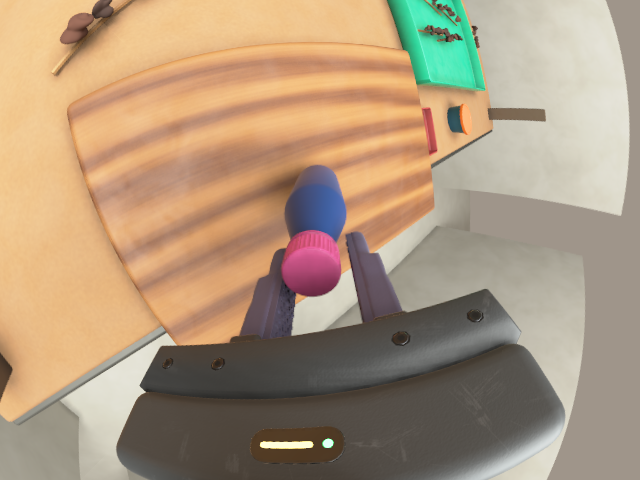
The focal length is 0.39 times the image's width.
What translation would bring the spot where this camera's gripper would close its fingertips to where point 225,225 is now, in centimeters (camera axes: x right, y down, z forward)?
(-9.7, -2.3, 8.6)

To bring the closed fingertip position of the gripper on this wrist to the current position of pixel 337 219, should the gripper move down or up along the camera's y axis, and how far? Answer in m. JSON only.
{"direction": "up", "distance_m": 0.021}

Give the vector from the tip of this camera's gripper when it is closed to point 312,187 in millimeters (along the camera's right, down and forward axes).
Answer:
(-5, -43, 5)

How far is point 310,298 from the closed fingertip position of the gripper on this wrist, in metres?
1.361

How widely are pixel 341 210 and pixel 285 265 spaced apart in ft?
0.218

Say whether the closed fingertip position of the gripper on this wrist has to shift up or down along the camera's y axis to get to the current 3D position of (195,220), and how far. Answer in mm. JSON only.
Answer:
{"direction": "up", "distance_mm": 28}

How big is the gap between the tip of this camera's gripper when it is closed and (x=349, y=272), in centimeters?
152.9

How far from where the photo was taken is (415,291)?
169.4 centimetres

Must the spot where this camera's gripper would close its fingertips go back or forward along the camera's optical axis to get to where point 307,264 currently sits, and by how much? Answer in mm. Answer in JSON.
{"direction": "back", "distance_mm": 51}

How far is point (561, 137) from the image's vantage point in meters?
1.044

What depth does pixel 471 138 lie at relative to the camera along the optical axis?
29.54 inches

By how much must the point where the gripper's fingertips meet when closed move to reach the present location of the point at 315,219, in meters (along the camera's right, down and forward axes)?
(-0.003, -0.019, -0.024)

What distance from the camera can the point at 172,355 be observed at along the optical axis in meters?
0.066

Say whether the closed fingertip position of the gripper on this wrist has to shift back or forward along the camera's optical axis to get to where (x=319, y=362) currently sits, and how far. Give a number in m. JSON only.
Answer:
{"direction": "back", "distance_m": 0.097}

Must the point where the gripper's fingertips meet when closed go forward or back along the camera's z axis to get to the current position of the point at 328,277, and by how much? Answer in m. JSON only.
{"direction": "back", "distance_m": 0.048}

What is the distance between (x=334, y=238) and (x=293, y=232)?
0.86 inches

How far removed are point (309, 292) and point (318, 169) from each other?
0.457ft

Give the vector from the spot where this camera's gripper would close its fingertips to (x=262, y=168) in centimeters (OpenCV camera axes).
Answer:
(-6.1, -8.4, 9.4)

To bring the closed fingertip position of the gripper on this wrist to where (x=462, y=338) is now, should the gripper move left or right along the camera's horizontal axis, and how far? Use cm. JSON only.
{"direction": "right", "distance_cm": 3.3}

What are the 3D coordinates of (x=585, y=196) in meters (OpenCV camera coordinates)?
(1.976, -0.324, 1.046)
